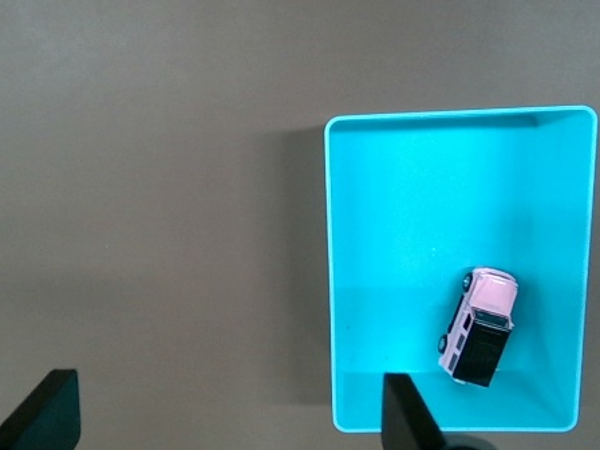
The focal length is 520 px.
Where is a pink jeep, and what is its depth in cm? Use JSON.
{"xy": [478, 328], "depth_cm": 54.0}
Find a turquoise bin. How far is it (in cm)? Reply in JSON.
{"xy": [437, 194], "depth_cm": 57.0}
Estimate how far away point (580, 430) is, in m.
0.611
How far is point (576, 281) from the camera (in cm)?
49.1
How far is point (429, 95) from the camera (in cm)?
55.2
